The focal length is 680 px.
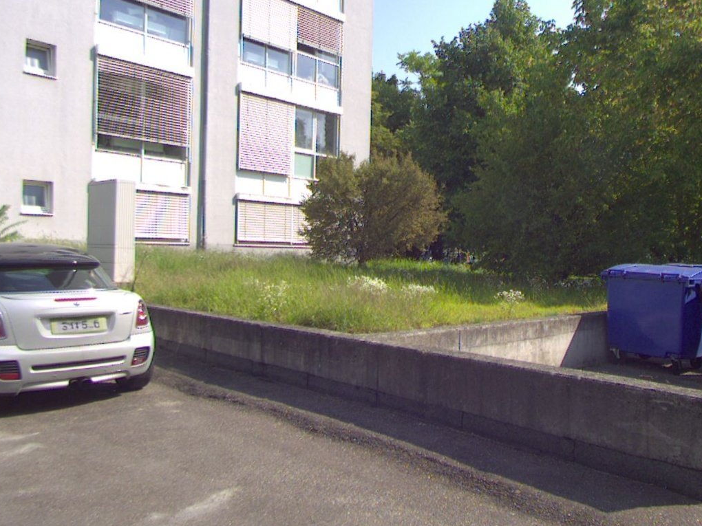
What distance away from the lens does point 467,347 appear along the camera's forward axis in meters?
7.09

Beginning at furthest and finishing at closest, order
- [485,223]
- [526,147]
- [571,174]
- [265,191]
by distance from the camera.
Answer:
[265,191] > [485,223] > [526,147] > [571,174]

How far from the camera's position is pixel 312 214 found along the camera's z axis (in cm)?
1802

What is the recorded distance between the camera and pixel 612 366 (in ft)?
28.3

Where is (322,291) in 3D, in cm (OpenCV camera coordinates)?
(-35, 35, 868)

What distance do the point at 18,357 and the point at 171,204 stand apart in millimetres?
12925

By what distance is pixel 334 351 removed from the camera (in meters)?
6.22

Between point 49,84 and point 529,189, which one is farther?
point 49,84

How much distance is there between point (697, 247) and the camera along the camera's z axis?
13360 millimetres

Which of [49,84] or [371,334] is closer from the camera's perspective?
[371,334]

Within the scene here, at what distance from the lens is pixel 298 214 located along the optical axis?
21.9 metres

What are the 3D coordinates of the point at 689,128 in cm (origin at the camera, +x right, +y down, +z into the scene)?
(623, -238, 1219)

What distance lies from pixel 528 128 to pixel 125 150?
1020cm

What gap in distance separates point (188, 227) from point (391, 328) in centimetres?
1300

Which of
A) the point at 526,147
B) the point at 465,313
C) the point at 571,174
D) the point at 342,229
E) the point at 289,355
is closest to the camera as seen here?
the point at 289,355

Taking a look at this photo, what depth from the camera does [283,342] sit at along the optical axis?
6.81 m

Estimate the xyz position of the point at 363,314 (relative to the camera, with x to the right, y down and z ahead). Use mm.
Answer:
(133, 508, 7014)

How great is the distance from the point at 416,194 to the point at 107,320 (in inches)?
474

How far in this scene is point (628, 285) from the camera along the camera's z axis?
349 inches

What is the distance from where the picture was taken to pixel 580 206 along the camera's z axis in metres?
14.0

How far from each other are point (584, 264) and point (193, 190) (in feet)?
35.2

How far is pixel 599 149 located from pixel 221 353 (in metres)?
8.95

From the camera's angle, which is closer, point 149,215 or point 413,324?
point 413,324
